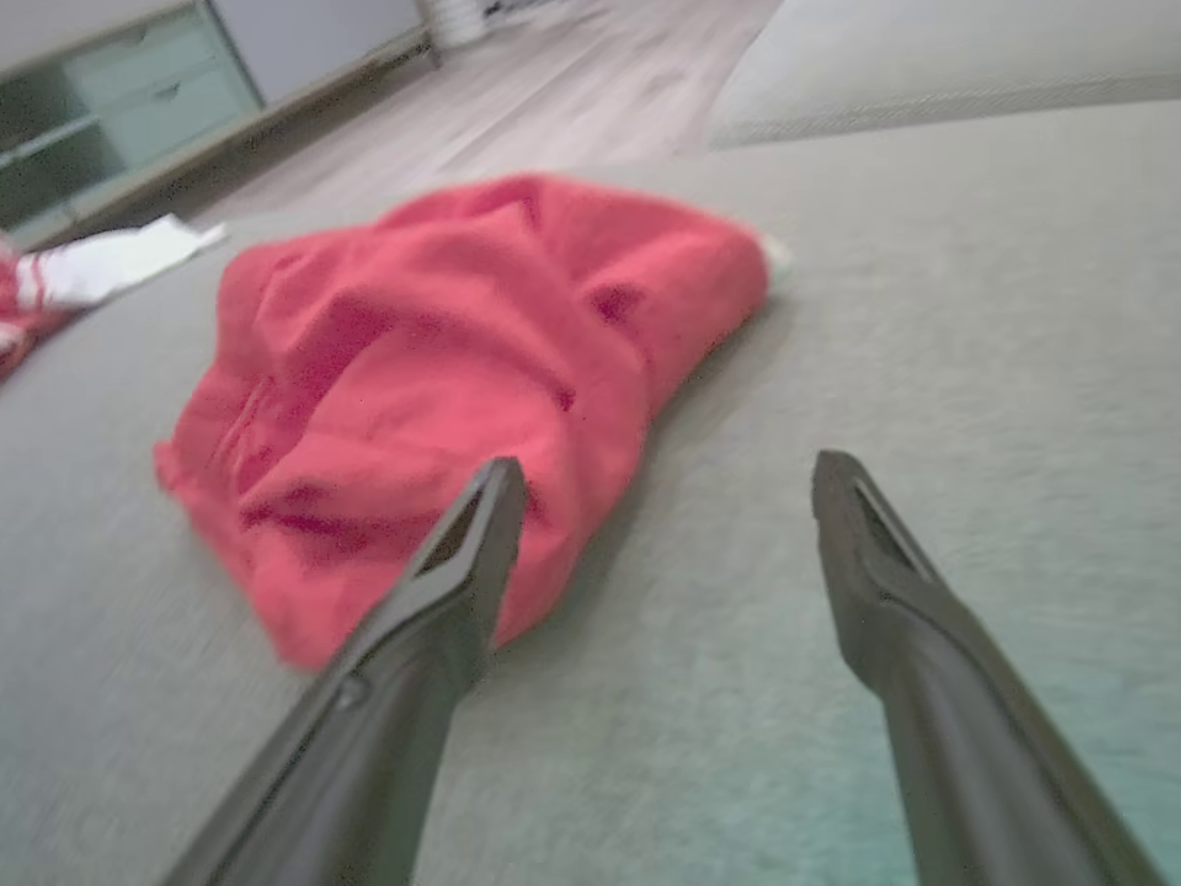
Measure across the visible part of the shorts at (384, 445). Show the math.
Real size ~ 13.6 cm
Opposite edges: (262, 622), (568, 179)
Size in the image = sqrt((568 - 262)**2 + (622 - 179)**2) = 538 px
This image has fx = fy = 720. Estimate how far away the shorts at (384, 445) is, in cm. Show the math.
Distance = focal length * real size / size in the image = 720 * 13.6 / 538 = 18.2 cm
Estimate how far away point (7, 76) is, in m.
1.57
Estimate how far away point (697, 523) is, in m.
0.17
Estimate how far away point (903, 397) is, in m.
0.19
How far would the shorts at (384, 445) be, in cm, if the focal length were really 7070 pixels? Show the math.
Distance = focal length * real size / size in the image = 7070 * 13.6 / 538 = 178.7 cm
